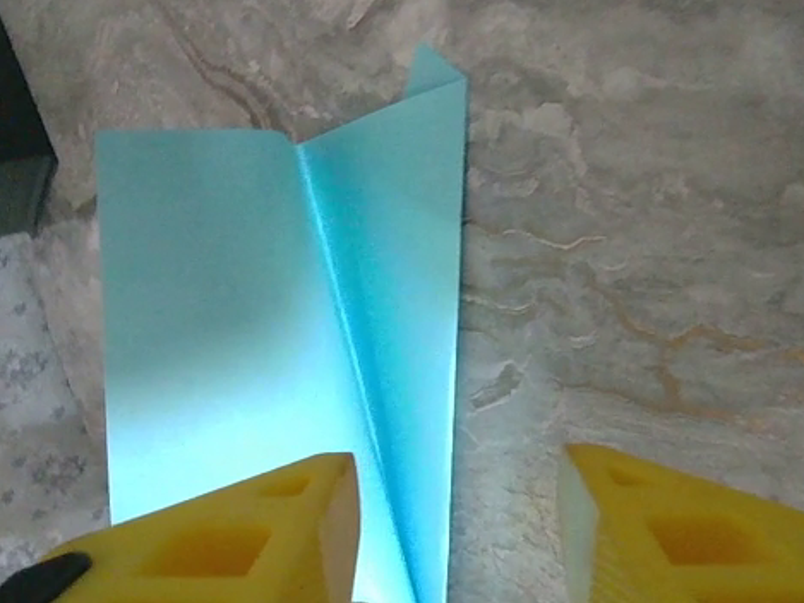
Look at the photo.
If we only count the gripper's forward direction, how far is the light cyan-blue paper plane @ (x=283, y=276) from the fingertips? Close to 9.4 cm.
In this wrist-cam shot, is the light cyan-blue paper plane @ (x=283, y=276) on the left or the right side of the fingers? Confirmed: left.
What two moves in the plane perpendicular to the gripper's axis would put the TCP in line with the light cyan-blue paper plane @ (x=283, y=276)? Shift 4.8 cm to the left and 2.1 cm down.
